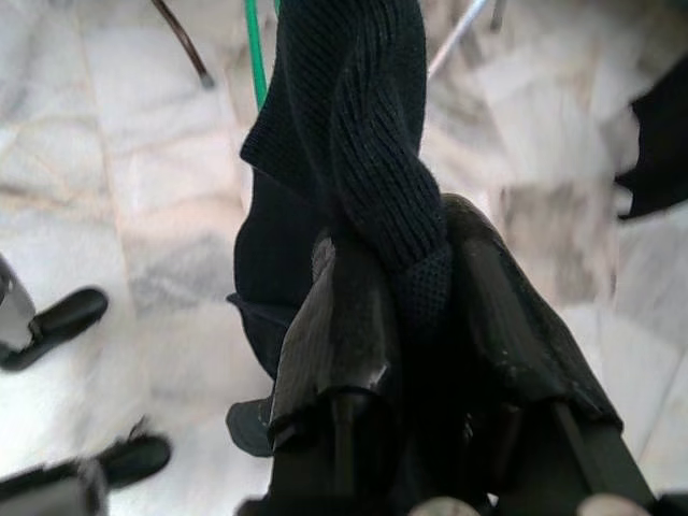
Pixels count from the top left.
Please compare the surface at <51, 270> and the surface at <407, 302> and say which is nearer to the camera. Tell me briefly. The surface at <407, 302>.
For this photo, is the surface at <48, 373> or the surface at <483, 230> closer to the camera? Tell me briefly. Going with the surface at <483, 230>.
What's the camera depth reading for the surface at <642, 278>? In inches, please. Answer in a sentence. It's about 40.2 inches away.
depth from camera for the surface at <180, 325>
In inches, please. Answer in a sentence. The depth is 32.7 inches.
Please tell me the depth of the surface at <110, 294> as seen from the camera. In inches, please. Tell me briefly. 32.6 inches or so.
